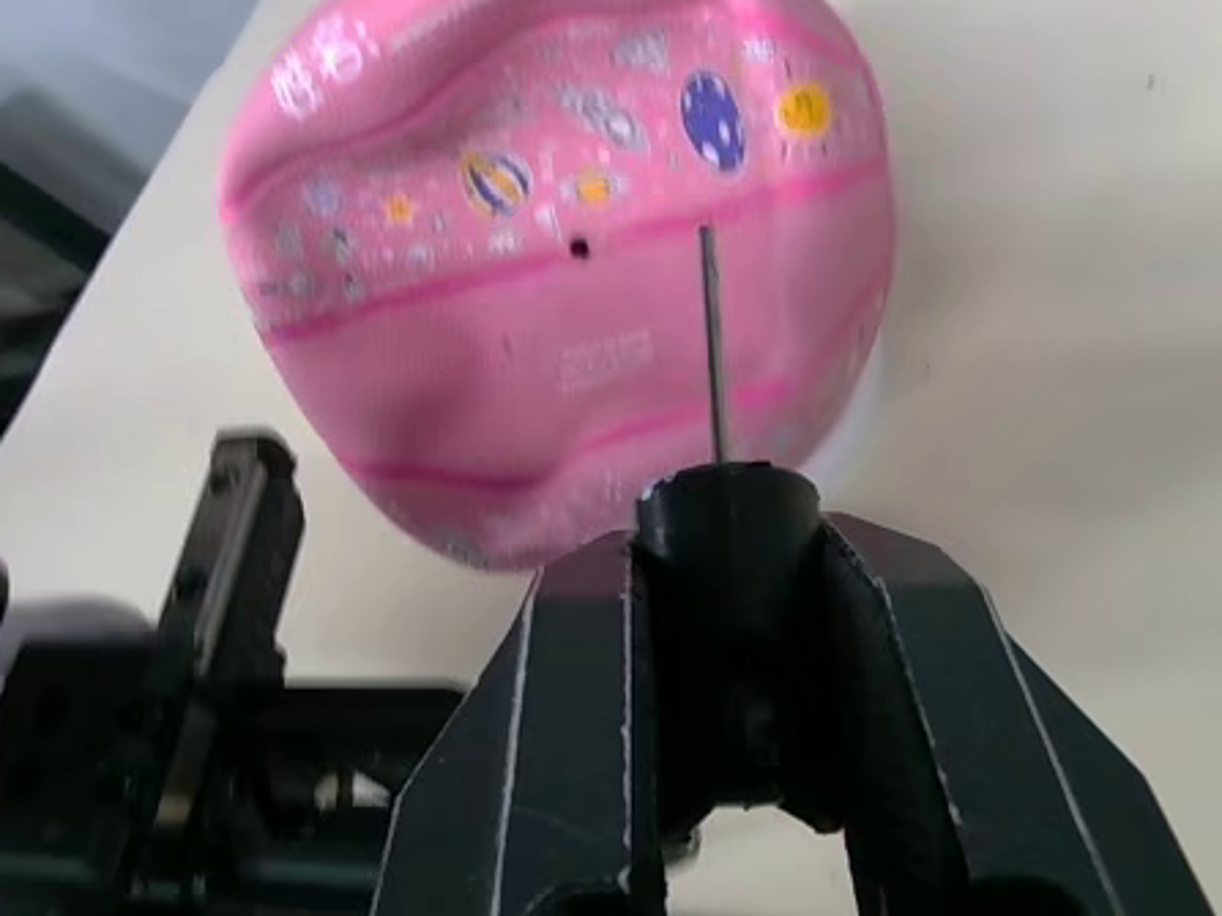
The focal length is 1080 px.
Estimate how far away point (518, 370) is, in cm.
27.4
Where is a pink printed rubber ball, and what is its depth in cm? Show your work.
Pixel: (569, 198)
Endpoints: (258, 330), (879, 93)
Apparent size = √((879 − 258)² + (330 − 93)²) = 665 px
Actual size ≈ 16.2 cm
Depth = focal length × actual size / apparent size = 1080 × 16.2 / 665 = 26.3 cm
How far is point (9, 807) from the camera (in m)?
0.15
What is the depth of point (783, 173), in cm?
22.3
